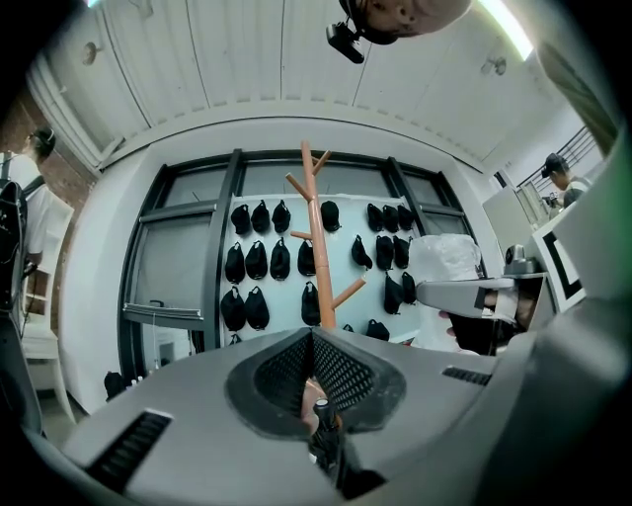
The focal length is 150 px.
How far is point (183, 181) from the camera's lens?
1.208 m

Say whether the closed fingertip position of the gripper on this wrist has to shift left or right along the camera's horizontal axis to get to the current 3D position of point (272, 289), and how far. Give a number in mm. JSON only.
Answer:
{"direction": "left", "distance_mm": 279}

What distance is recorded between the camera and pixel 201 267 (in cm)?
85.7

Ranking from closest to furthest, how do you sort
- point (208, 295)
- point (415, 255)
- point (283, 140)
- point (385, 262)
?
point (415, 255)
point (208, 295)
point (385, 262)
point (283, 140)

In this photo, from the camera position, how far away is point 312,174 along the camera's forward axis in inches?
16.85

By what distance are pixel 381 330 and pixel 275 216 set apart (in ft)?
3.438

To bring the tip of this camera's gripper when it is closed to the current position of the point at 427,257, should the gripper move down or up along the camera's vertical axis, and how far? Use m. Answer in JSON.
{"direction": "up", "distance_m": 0.038}

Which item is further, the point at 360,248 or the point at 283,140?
the point at 283,140

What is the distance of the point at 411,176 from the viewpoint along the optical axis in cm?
162.0

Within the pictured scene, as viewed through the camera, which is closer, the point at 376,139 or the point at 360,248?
the point at 360,248

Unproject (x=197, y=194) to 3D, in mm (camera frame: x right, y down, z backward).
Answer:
(-1129, -573, -1168)

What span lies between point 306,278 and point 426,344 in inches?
29.54

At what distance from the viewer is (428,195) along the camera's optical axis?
1.575m

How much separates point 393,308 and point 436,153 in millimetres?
1957

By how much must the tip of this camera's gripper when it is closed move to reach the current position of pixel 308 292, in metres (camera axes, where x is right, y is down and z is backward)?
(-0.042, 0.187, -0.797)

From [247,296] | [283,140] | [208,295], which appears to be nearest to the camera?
[208,295]

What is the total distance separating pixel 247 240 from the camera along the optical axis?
3.318 ft

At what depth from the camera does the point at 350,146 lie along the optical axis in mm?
1330

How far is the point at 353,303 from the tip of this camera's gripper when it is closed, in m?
0.928

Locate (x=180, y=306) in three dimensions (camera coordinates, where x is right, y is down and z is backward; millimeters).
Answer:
(-885, 354, -759)

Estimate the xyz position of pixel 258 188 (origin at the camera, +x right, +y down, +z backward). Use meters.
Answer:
(-0.508, -0.594, -1.248)

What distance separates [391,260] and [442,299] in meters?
1.045

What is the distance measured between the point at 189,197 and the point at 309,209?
1485 millimetres

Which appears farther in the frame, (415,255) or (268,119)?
(268,119)

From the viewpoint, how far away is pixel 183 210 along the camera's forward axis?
36.31 inches

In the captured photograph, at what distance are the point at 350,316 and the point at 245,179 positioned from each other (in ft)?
4.876

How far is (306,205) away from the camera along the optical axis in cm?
116.7
